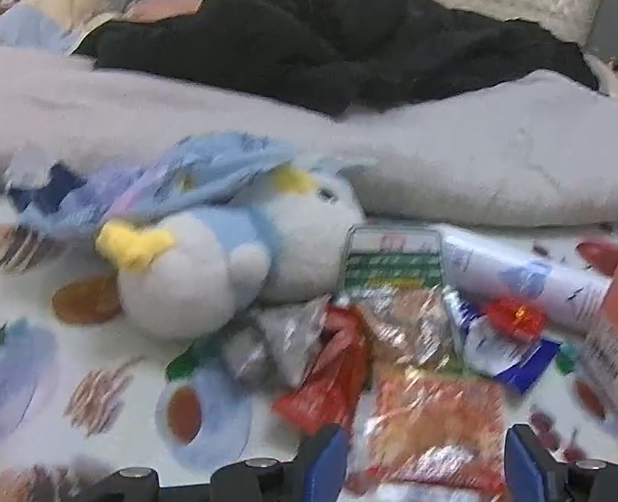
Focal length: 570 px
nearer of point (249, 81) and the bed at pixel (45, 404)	bed at pixel (45, 404)
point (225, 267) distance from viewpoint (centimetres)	41.3
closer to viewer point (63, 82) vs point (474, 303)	point (474, 303)
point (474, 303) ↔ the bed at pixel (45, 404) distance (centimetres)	39.4
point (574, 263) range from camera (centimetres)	64.1
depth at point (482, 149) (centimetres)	71.3
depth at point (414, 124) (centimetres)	72.6
